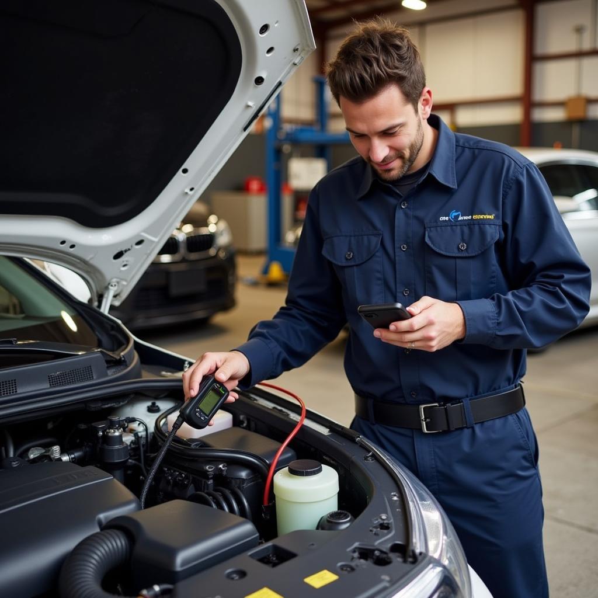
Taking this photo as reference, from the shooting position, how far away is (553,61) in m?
11.4

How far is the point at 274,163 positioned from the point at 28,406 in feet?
22.3

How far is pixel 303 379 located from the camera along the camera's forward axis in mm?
4457

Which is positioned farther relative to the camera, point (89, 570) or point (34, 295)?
point (34, 295)

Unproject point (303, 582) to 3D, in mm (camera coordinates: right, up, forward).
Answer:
(6, -401, 984)

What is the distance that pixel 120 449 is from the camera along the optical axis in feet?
4.71

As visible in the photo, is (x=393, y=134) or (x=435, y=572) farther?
(x=393, y=134)

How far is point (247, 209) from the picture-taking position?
1130 centimetres

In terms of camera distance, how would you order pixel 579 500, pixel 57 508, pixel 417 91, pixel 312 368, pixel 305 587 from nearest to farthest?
pixel 305 587 → pixel 57 508 → pixel 417 91 → pixel 579 500 → pixel 312 368

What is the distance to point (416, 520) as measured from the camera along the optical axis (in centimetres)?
118

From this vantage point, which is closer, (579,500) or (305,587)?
(305,587)

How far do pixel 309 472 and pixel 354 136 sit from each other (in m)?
0.72

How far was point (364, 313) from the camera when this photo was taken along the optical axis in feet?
4.38

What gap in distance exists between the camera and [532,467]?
1577mm

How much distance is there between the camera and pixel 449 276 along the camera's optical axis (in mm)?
1534

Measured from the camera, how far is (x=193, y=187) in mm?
1777

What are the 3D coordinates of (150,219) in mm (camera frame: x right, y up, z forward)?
(-384, 205, 1807)

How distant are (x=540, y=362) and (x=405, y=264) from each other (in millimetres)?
3533

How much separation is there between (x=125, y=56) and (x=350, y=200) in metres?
0.60

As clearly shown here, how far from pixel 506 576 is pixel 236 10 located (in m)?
1.32

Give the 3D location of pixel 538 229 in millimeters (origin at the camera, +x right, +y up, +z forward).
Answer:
(506, 147, 1468)

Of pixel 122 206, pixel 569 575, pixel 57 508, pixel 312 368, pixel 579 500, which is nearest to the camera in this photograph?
pixel 57 508

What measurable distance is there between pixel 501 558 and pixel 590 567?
1.03m
